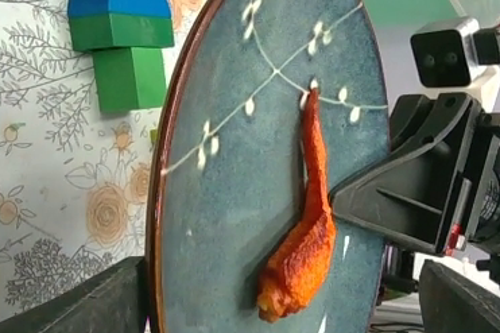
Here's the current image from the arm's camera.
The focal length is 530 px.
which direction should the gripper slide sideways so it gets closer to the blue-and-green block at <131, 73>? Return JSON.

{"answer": "left"}

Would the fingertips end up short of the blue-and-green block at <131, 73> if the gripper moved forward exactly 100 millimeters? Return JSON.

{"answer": true}

